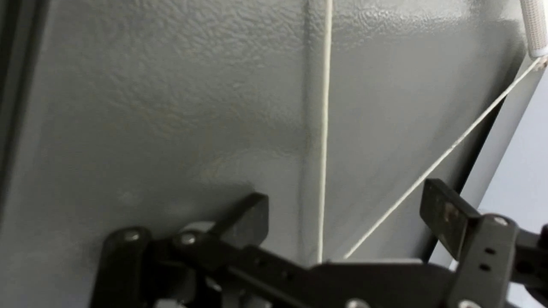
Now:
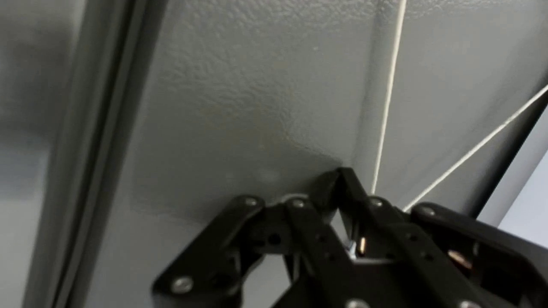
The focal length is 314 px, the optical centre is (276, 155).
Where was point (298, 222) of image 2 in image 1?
on the gripper
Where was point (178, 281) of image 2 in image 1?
on the gripper
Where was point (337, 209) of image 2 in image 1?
on the gripper
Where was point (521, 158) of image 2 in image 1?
[473, 176]
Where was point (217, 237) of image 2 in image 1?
on the gripper
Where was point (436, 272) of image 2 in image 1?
on the gripper
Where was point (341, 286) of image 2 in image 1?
on the gripper
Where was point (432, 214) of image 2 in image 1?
on the gripper
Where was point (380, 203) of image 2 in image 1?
on the gripper
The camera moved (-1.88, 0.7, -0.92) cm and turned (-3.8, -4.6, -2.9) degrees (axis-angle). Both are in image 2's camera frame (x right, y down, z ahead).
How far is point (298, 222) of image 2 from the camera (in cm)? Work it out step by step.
Same point in image 1: it moves with the camera, so can't triangulate
Depth ≈ 11.1 cm
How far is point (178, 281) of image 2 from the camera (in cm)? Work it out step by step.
Same point in image 1: it moves with the camera, so can't triangulate
Depth ≈ 8.5 cm
